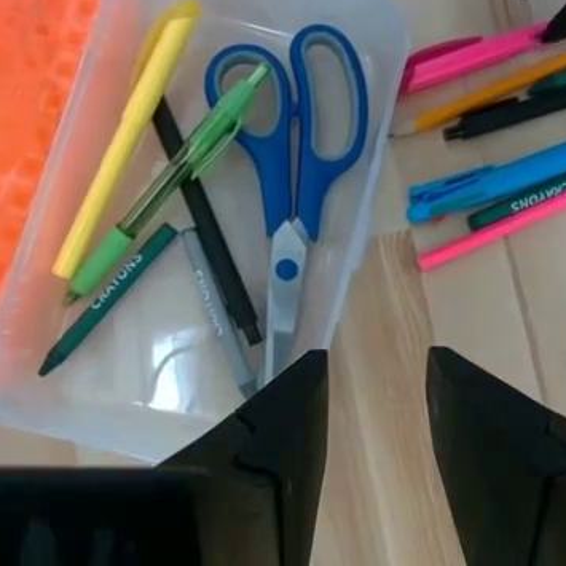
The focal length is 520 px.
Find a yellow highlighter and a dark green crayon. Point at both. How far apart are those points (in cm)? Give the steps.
Yellow highlighter: at (125, 144), depth ≈ 22.7 cm
Dark green crayon: at (109, 295), depth ≈ 23.1 cm
Difference in the image plane ≈ 6.7 cm
Depth difference = 23.1 - 22.7 = 0.4 cm
Distance = sqrt(difference in the image plane^2 + depth difference^2) = sqrt(6.7^2 + 0.4^2) = 6.7 cm
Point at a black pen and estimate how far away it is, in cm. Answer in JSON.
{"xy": [211, 255], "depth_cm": 23.6}
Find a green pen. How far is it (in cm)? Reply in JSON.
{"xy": [179, 158], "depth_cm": 22.9}
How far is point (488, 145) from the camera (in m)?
0.26
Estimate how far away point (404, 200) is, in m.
0.25
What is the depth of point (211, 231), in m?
0.24
